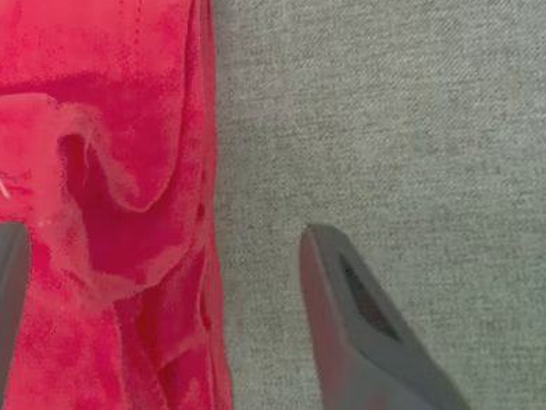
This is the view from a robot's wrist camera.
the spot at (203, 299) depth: 15.4 centimetres
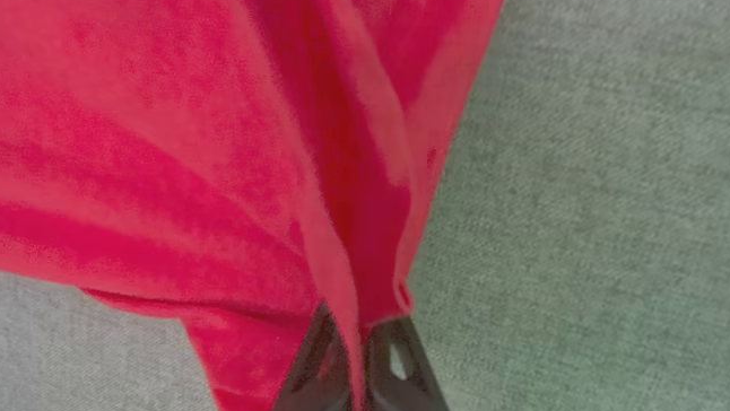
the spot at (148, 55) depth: 11.1 centimetres
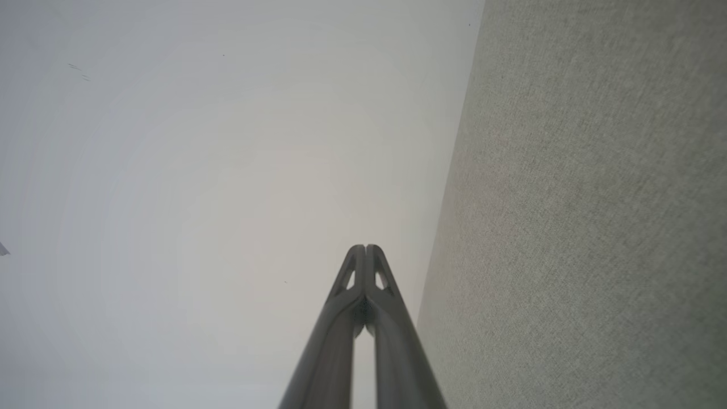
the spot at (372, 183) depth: 53.9 centimetres
